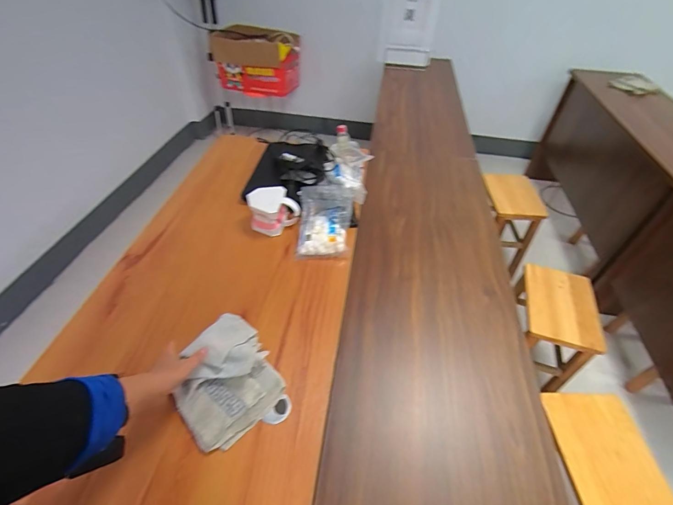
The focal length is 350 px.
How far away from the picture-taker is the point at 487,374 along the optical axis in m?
0.685

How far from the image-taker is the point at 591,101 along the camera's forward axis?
1.767 m

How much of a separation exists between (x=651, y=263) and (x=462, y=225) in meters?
0.893

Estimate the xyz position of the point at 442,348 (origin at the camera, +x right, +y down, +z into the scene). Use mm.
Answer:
(220, 200, 725)

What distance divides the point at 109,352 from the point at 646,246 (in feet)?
5.926

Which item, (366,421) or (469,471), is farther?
(366,421)

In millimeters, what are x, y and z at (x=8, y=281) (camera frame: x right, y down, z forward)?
(-1348, 121, 1439)

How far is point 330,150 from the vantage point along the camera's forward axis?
1176 mm

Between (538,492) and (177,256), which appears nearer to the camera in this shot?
(538,492)

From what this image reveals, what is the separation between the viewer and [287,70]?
218.5cm

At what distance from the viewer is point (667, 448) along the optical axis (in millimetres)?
1249

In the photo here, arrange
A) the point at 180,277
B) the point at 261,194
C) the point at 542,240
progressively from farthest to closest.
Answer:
the point at 542,240 → the point at 261,194 → the point at 180,277

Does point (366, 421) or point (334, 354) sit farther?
point (334, 354)

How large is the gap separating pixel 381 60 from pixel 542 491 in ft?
6.598

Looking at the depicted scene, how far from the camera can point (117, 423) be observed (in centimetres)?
44.3

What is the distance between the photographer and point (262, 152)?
1165 mm

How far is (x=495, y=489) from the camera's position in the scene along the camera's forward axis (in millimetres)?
553

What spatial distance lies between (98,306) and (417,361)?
704mm

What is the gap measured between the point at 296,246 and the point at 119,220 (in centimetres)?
158.3

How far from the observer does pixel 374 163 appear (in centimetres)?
120.4

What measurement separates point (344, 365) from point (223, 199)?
67.1 centimetres

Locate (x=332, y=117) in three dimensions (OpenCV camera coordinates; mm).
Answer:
(-32, -1027, 2643)

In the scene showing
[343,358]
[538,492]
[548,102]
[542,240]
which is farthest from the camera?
[548,102]
